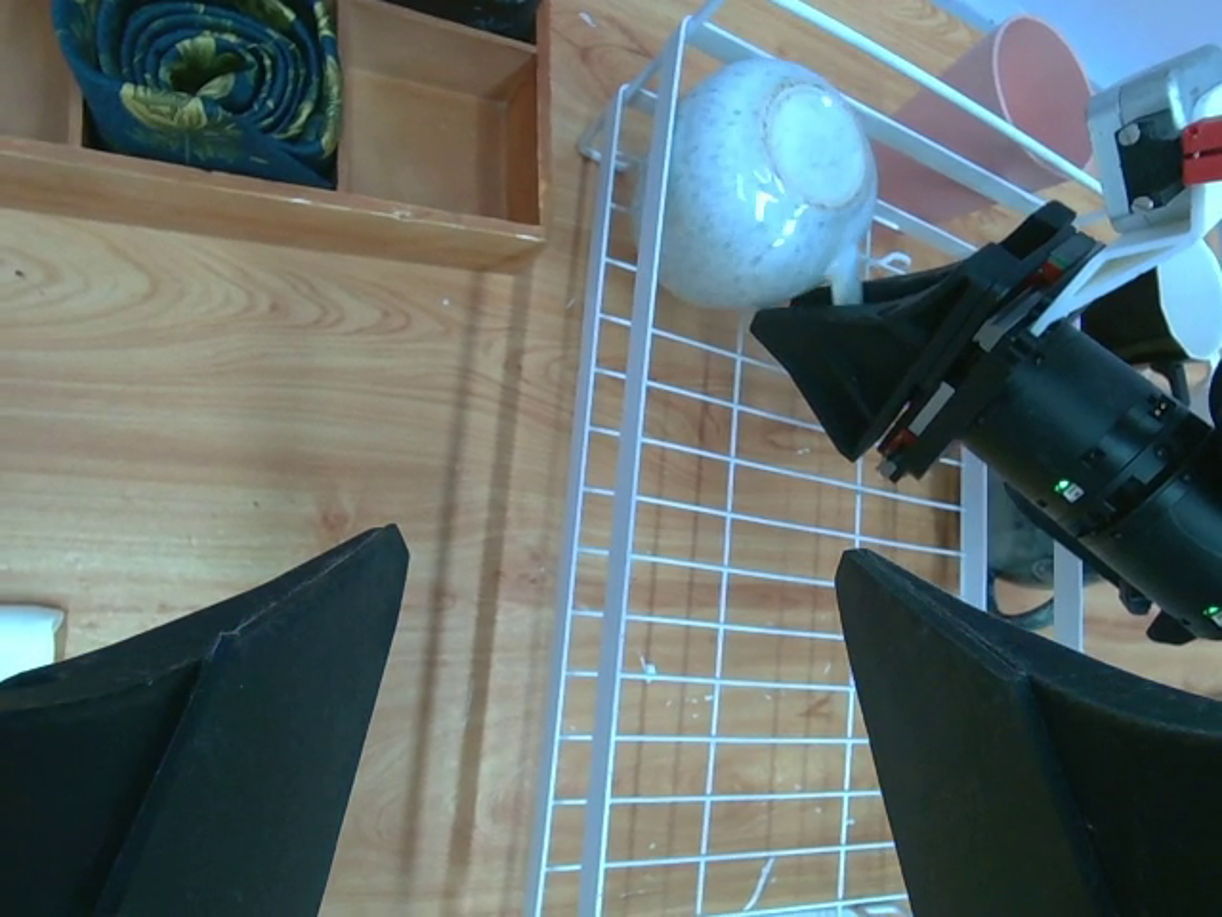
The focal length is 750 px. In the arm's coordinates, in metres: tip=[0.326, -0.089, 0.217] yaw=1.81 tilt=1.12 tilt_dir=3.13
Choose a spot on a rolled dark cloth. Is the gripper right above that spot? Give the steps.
Rolled dark cloth: pixel (191, 67)
Where the gripper would land: (409, 578)
Offset right in the image ≈ -0.104 m
Offset up in the image ≈ 0.184 m
Image right, in the arm's axes = (cos(yaw), sin(yaw)) = (cos(1.81), sin(1.81)) = (-0.237, 0.972)
Image up, in the arm's axes = (-sin(yaw), cos(yaw)) = (-0.972, -0.237)
Move = offset right · image right + offset up · image up = -0.104 · (-0.237, 0.972) + 0.184 · (-0.972, -0.237) = (-0.154, -0.145) m
Target = tip + move = (0.326, -0.089) + (-0.154, -0.145) = (0.172, -0.234) m
Distance to move = √((-0.154)² + (-0.145)²) = 0.212 m
Lined up (within 0.02 m)? 0.212 ≥ 0.02, so no
